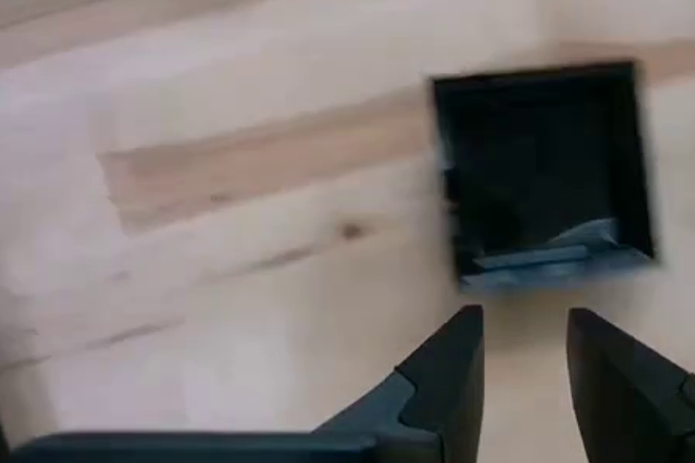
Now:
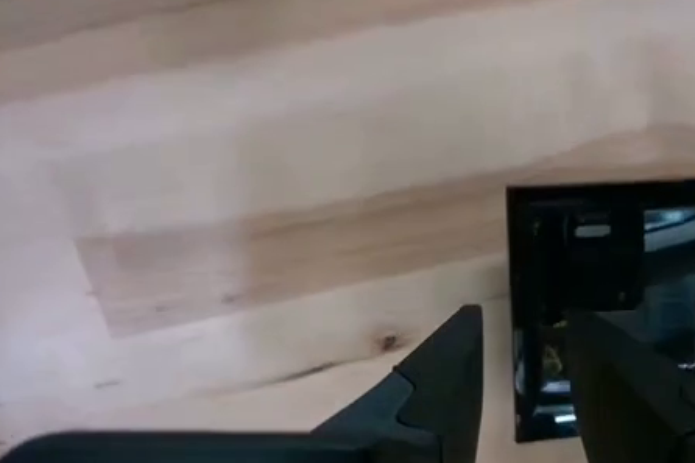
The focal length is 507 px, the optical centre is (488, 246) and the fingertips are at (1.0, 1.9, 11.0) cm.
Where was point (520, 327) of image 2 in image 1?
[455, 213]
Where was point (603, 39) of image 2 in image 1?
out of view
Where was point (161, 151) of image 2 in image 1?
[167, 84]
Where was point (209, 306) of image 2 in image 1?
[203, 205]
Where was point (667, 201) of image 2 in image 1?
[563, 86]
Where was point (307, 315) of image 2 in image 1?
[283, 210]
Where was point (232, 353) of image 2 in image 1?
[222, 245]
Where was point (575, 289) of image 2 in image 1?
[496, 171]
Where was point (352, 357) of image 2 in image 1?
[321, 245]
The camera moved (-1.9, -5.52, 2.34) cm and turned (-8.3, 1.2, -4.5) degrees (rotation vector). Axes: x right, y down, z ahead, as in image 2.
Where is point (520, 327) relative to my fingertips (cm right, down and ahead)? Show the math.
Match in image 1: (455, 213)
Lens distortion: small
Without the rotation = (455, 213) rotated by (8.3, -1.2, 4.5) degrees = (449, 135)
Disparity in y = 135 - 327 = -192 px
Pixels from centre = 135 - 246 = -111 px
Depth = (focal length * move down - pixels from centre * move ahead) / disparity = (507 * (-5.52) - (-111) * 2.34) / (-192) = (-2798.64 - (-259.74)) / (-192) = -2538.9 / (-192) = 13.2 cm
Right of the camera = (x - centre x) * depth / focal length = (520 - 488) * 13.2 / 507 = 0.8 cm
Down from the camera = (y - centre y) * depth / focal length = (327 - 246) * 13.2 / 507 = 2.1 cm
Offset = (right, down, depth) - fingertips = (0.8, 2.1, 13.2) - (1.0, 1.9, 11.0) = (-0.2, 0.2, 2.2) cm
Between the fingers? no
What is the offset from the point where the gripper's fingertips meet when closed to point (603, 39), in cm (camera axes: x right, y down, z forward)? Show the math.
Match in image 1: out of view, so can't triangulate
Estimated depth ~ 12.0 cm
Right of the camera = (x - centre x) * depth / focal length = (603 - 488) * 12.0 / 507 = 2.7 cm
Down from the camera = (y - centre y) * depth / focal length = (39 - 246) * 12.0 / 507 = -4.9 cm
Offset = (right, down, depth) - fingertips = (2.7, -4.9, 12.0) - (1.0, 1.9, 11.0) = (1.7, -6.8, 1.0) cm
Between the fingers? no
